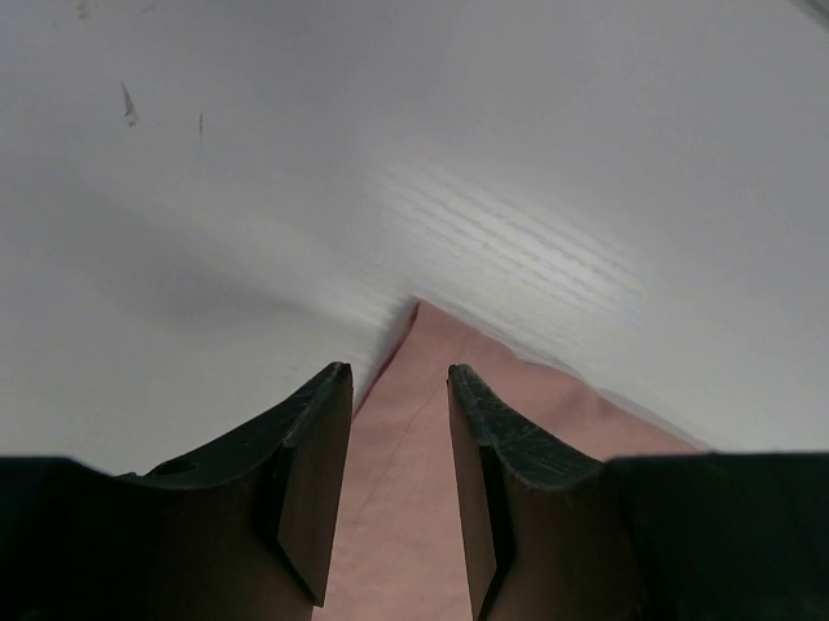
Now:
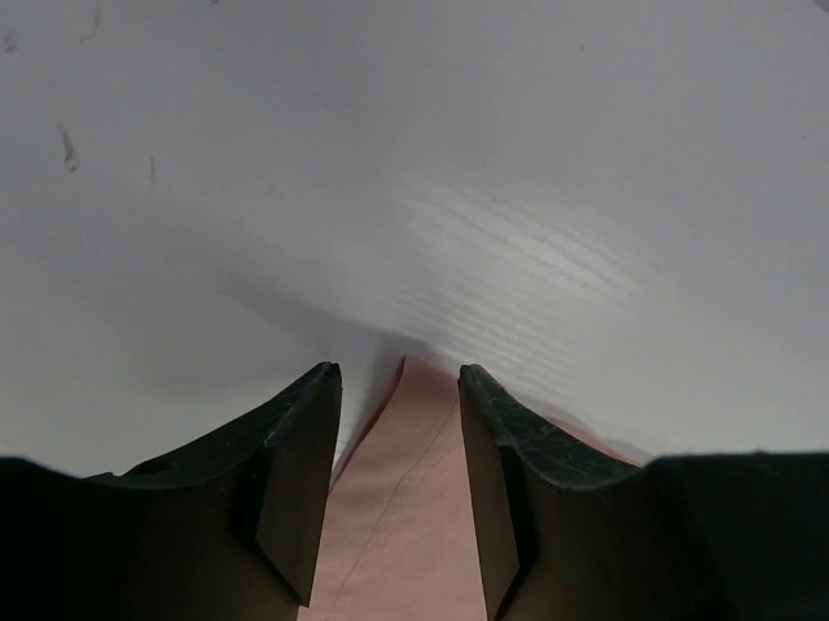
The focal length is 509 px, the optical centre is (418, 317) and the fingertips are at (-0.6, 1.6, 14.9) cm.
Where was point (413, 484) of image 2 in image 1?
[425, 422]
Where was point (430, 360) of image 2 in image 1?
[442, 307]
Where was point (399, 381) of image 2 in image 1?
[413, 324]
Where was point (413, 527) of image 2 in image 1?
[422, 465]
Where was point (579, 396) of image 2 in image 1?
[575, 348]
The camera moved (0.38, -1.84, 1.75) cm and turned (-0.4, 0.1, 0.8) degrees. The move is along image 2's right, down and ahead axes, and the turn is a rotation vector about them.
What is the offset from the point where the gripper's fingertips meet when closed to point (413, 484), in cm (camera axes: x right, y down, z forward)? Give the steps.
In image 1: (425, 422)
Lens distortion: small
Without the rotation = (425, 422) rotated by (0.4, -0.1, -0.8) degrees = (426, 418)
Shift in y = 418 − 484 = -66 px
Pixels from centre = 418 − 317 = 101 px
Depth = (focal length × move down − pixels from centre × move ahead) ÷ shift = (509 × (-1.84) − 101 × 1.75) ÷ (-66) = (-936.56 − 176.75) ÷ (-66) = -1113.31 ÷ (-66) = 16.9 cm
Right of the camera = (x − centre x) × depth ÷ focal length = (413 − 418) × 16.9 ÷ 509 = -0.2 cm
Down from the camera = (y − centre y) × depth ÷ focal length = (484 − 317) × 16.9 ÷ 509 = 5.5 cm
From the fingertips = (right, down, depth) − fingertips = (-0.2, 5.5, 16.9) − (-0.6, 1.6, 14.9) = (0.4, 3.9, 2.0) cm
Between the fingers? no
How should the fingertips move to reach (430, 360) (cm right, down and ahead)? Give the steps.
In image 1: (442, 307)
Lens distortion: small
Without the rotation = (442, 307) rotated by (0.4, -0.1, -0.8) degrees = (441, 303)
Shift in y = 303 − 360 = -57 px
Pixels from centre = 303 − 317 = -14 px
Depth = (focal length × move down − pixels from centre × move ahead) ÷ shift = (509 × (-1.84) − (-14) × 1.75) ÷ (-57) = (-936.56 − (-24.5)) ÷ (-57) = -912.06 ÷ (-57) = 16.0 cm
Right of the camera = (x − centre x) × depth ÷ focal length = (430 − 418) × 16.0 ÷ 509 = 0.4 cm
Down from the camera = (y − centre y) × depth ÷ focal length = (360 − 317) × 16.0 ÷ 509 = 1.4 cm
From the fingertips = (right, down, depth) − fingertips = (0.4, 1.4, 16.0) − (-0.6, 1.6, 14.9) = (1.0, -0.2, 1.1) cm
Between the fingers? maybe
